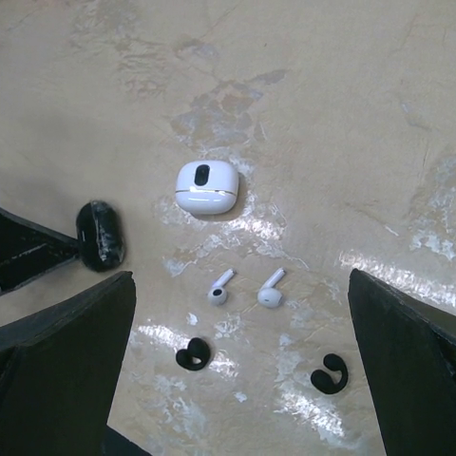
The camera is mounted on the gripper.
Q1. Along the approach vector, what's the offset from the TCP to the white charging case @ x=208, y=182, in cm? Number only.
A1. 14.1

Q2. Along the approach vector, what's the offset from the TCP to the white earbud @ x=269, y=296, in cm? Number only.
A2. 5.9

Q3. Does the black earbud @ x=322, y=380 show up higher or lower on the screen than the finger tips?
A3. Lower.

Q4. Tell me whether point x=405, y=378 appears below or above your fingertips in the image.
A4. Below.

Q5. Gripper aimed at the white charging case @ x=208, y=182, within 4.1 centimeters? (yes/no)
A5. No.

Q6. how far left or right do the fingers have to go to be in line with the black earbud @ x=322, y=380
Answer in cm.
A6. right 5.5

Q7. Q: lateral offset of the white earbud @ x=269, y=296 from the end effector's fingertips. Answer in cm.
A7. right 2.0

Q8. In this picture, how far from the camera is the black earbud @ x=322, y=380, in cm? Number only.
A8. 25.7

